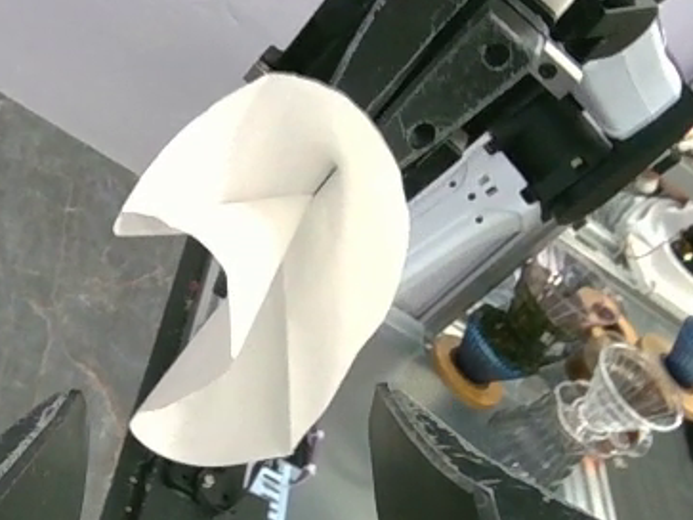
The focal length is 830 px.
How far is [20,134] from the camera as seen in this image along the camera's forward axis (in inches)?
31.73

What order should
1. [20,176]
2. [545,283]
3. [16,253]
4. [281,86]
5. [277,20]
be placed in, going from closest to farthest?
[281,86]
[16,253]
[20,176]
[277,20]
[545,283]

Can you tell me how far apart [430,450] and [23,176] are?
74.7 centimetres

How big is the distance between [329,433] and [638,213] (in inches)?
37.74

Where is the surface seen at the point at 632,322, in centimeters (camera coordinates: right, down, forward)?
(42.9, 9.6, 131.5)

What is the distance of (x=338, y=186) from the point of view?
19.0cm

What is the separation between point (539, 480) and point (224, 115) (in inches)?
33.36

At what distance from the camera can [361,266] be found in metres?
0.191

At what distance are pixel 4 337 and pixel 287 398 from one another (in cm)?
50.9

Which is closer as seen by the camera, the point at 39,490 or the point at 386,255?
the point at 39,490

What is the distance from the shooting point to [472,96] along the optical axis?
267 mm

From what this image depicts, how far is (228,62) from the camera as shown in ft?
2.809

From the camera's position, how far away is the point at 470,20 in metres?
0.258

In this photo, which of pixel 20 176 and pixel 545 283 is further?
pixel 545 283

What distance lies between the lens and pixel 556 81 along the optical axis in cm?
28.1

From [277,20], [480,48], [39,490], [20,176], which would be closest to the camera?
[39,490]

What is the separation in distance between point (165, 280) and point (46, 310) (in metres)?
0.147

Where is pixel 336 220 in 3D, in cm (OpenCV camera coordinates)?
(-0.3, -0.9, 19.1)

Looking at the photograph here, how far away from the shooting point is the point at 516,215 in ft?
2.066

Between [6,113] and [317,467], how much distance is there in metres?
0.473

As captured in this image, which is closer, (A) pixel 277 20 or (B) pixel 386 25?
(B) pixel 386 25

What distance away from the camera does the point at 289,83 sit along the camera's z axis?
0.181 meters

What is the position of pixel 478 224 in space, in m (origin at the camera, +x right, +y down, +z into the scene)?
(0.094, -0.025, 0.628)
